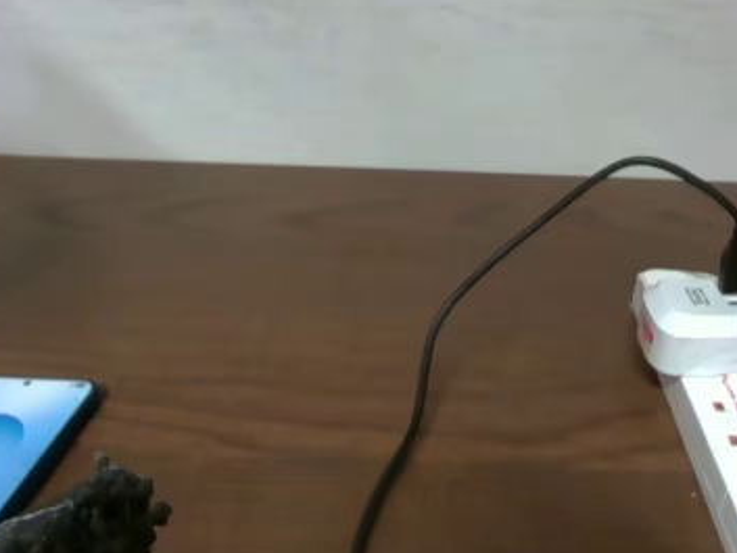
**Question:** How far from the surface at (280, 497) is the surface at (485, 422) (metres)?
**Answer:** approximately 0.105 m

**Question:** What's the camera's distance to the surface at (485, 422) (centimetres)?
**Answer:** approximately 33.9 cm

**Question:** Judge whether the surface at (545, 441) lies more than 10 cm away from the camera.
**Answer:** yes

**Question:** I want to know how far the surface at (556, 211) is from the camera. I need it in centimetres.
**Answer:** approximately 51.6 cm

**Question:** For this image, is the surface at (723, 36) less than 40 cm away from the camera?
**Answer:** no

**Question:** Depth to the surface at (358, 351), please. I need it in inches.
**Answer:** approximately 15.6 in

